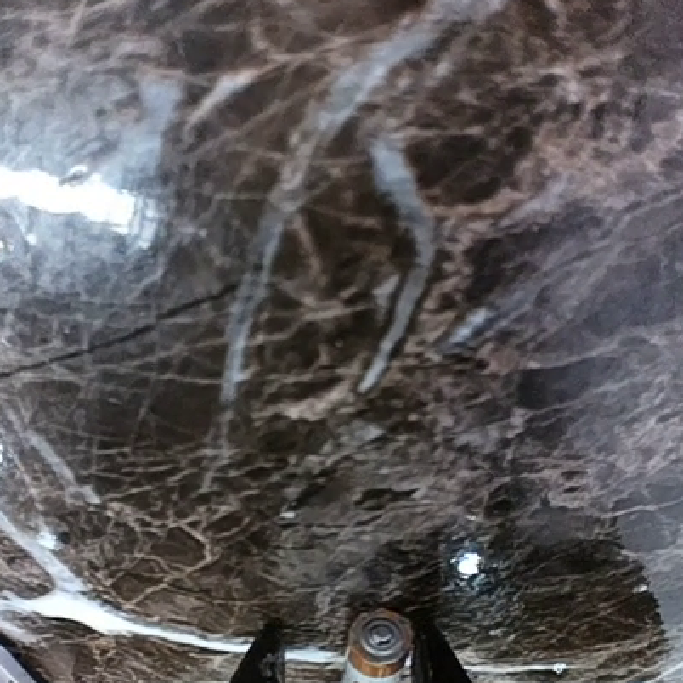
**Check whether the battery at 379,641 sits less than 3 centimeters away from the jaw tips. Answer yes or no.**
Yes

